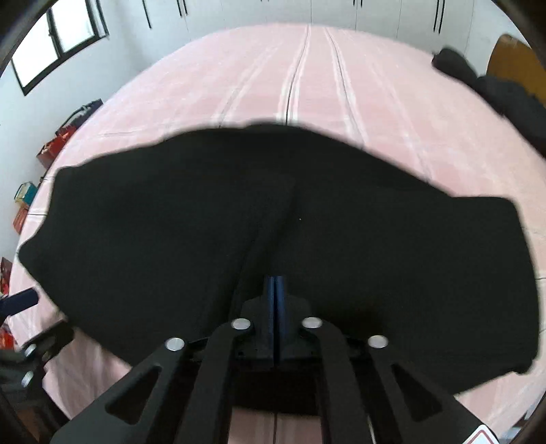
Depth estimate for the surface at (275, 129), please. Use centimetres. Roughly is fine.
Somewhere near 19 cm.
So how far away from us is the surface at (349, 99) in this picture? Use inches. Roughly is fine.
It's about 12 in away.
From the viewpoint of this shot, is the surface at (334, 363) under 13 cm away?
yep
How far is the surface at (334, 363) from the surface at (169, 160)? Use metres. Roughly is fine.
It's about 0.21 m.
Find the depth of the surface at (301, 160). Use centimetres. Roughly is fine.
18 cm or so.
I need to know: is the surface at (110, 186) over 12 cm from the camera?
yep
